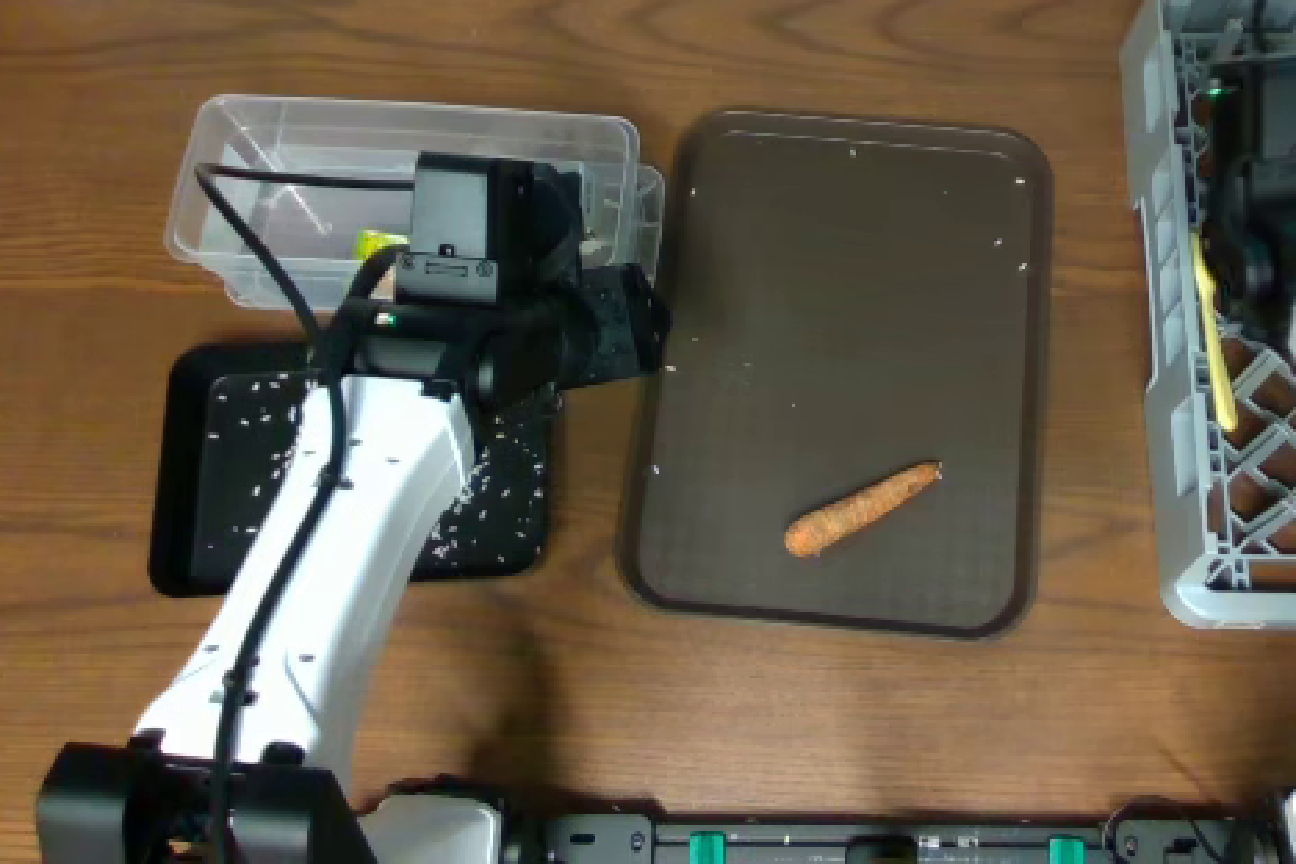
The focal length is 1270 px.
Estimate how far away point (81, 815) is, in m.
0.402
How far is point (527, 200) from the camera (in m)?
0.644
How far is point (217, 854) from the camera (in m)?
0.476
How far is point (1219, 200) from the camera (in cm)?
68.5
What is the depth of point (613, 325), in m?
0.721
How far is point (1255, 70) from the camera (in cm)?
64.2
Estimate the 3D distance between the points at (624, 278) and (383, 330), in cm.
17.8
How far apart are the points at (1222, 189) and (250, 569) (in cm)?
51.1
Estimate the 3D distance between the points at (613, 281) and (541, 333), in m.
0.062
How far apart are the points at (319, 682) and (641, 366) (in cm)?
31.1
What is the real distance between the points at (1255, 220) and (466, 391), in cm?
38.7
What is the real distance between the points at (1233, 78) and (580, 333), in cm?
37.6
